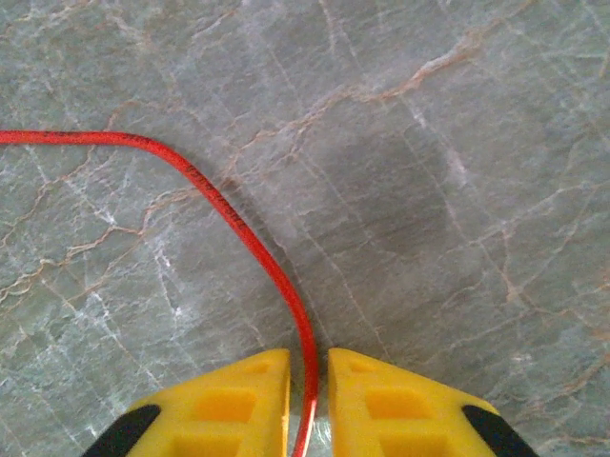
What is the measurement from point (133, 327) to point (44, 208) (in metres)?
0.042

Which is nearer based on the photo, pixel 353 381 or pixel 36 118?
pixel 353 381

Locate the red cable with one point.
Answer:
(229, 213)

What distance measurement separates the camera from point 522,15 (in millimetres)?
77

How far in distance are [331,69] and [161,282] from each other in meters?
0.069

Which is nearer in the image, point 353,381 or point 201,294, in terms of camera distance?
point 353,381

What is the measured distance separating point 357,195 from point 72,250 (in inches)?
3.15

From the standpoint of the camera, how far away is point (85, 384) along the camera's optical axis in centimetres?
10.7

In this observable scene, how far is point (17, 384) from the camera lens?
4.40 inches

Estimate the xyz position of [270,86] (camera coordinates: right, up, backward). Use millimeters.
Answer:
(-9, 33, -88)

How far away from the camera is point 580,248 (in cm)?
8.0

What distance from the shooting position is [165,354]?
101 mm

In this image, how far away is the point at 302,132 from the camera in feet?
0.288

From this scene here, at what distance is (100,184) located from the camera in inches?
3.90

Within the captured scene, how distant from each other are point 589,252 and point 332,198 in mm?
57

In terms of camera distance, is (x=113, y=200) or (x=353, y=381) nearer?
(x=353, y=381)

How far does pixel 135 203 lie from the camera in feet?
0.321

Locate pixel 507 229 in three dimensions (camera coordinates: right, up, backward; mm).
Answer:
(44, -1, -82)
